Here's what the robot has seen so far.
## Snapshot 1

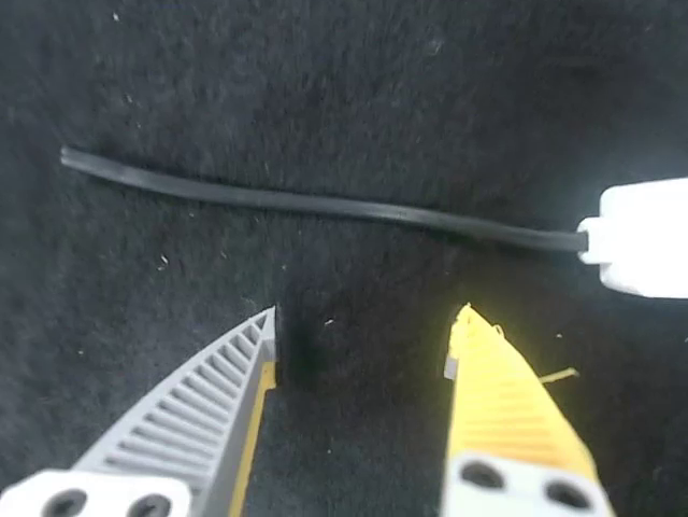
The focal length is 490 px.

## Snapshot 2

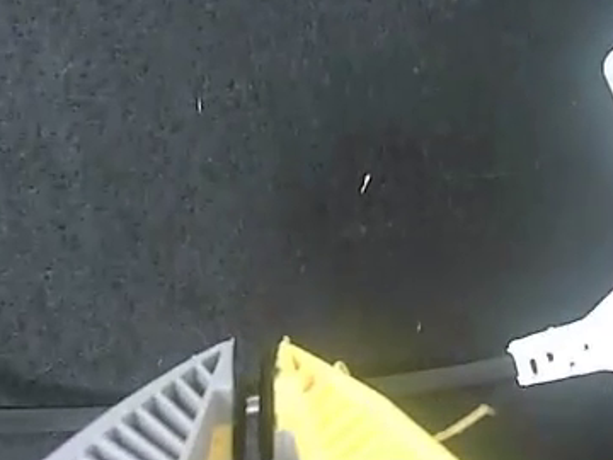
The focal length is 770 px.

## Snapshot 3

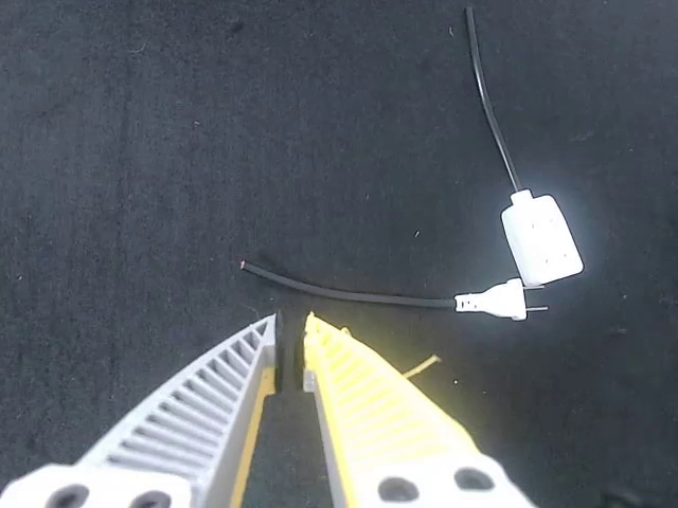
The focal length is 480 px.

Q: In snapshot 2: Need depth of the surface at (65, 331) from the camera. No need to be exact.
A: Its depth is about 15 centimetres.
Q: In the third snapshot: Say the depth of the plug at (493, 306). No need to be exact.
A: 28 centimetres.
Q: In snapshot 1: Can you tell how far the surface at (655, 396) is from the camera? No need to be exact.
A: Roughly 14 centimetres from the viewpoint.
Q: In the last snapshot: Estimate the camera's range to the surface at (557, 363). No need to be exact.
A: Approximately 28 centimetres.
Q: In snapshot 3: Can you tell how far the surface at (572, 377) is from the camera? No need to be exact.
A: Its depth is about 28 centimetres.
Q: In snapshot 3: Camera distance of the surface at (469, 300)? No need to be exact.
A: The surface at (469, 300) sits about 28 centimetres away.
